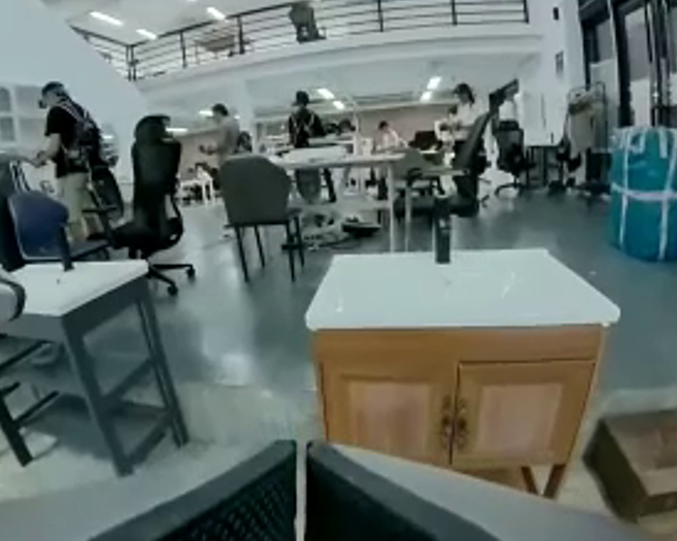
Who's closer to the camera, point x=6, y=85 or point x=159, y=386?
Comparing point x=6, y=85 and point x=159, y=386, the smaller distance from the camera belongs to point x=159, y=386.

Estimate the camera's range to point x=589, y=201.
Looking through the camera, point x=589, y=201 is about 4.29 m away.

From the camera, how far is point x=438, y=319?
In this image, the depth of point x=438, y=319 is roughly 0.70 m.

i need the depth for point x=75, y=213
Looking through the camera, point x=75, y=213 is about 2.28 m away.

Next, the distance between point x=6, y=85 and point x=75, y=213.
As the crow flies, point x=6, y=85 to point x=75, y=213 is 1.87 m.

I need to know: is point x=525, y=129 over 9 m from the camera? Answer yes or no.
no

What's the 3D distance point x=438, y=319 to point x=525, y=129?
A string stretched from point x=438, y=319 to point x=525, y=129 would measure 6.55 m.

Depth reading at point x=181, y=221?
The estimated depth of point x=181, y=221 from the camera is 2.43 m.

